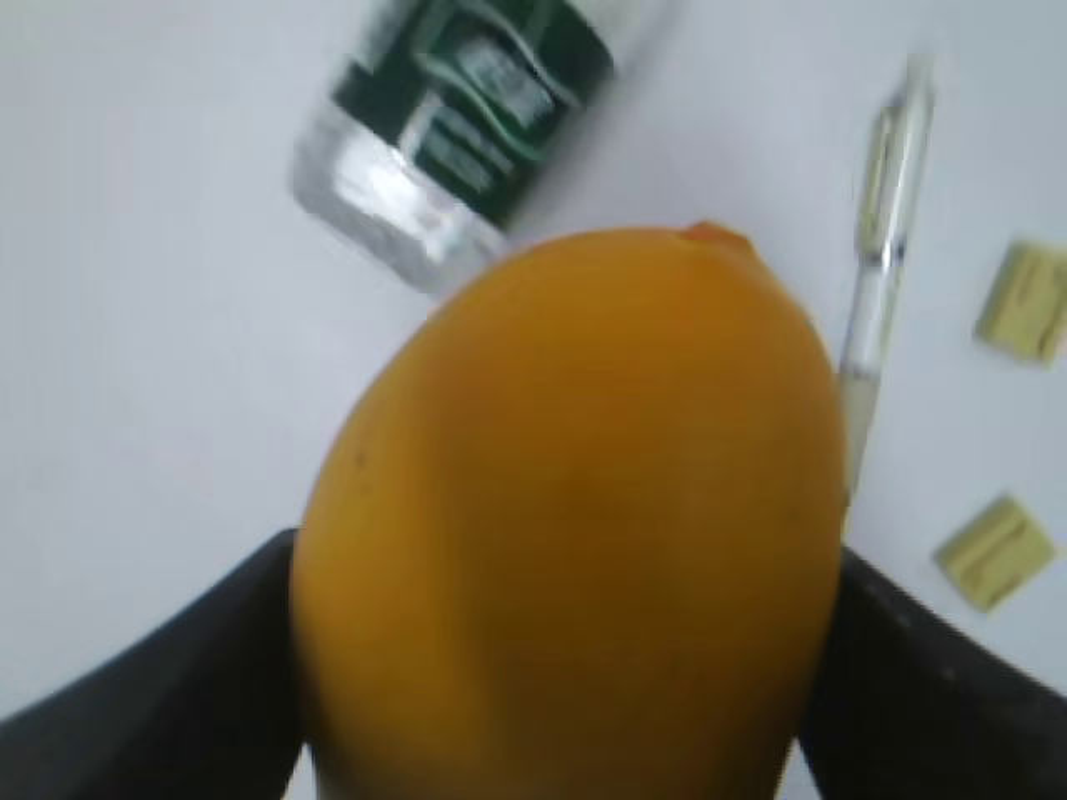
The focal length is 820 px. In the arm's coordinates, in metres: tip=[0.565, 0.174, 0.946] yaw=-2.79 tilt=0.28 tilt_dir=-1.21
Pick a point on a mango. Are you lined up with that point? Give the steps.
Mango: pixel (576, 519)
Spot straight below the gripper: (552, 611)
Gap right in the image ≈ 0.001 m
Gap up in the image ≈ 0.024 m
Image right, in the arm's axes = (cos(yaw), sin(yaw)) = (cos(-2.79), sin(-2.79)) = (-0.939, -0.344)
Image up, in the arm's axes = (-sin(yaw), cos(yaw)) = (0.344, -0.939)
Move = gap right * image right + gap up * image up = 0.001 * (-0.939, -0.344) + 0.024 * (0.344, -0.939) = (0.007, -0.023) m
Target = tip + move = (0.565, 0.174) + (0.007, -0.023) = (0.572, 0.151) m
Length of the move = sqrt(0.007^2 + (-0.023)^2) = 0.024 m
Lined up (within 0.02 m)? 0.024 >= 0.02, so no
